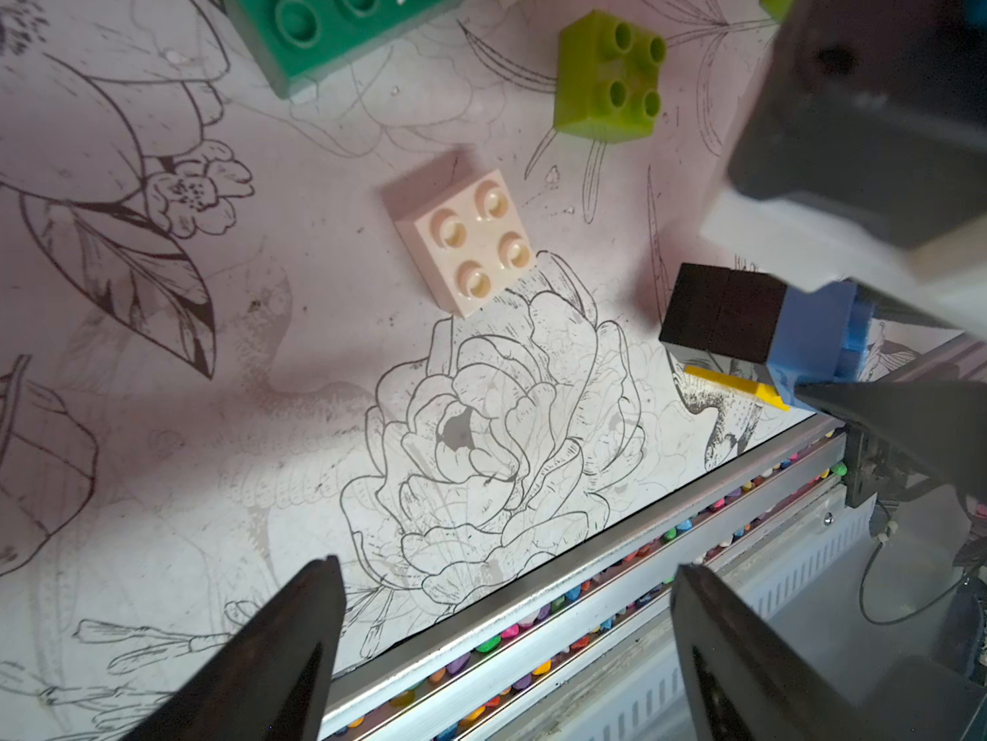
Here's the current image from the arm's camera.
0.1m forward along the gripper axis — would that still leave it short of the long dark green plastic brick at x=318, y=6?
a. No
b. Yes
a. No
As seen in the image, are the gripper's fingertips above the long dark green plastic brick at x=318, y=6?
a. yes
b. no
b. no
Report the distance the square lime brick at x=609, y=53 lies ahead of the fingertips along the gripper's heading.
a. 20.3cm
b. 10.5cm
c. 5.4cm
b. 10.5cm
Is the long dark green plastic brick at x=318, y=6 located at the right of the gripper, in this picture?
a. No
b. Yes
a. No
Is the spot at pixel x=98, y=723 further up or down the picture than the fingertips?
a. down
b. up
a. down
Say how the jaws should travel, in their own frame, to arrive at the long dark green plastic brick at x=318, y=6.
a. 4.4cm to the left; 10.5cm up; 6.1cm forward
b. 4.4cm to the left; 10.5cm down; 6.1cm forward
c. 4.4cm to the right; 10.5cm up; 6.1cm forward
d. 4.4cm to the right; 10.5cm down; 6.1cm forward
a. 4.4cm to the left; 10.5cm up; 6.1cm forward
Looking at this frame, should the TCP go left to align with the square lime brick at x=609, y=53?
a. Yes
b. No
b. No
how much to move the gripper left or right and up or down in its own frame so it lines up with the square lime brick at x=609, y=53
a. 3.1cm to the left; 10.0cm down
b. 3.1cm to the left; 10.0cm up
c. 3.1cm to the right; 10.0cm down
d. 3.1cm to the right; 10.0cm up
d. 3.1cm to the right; 10.0cm up
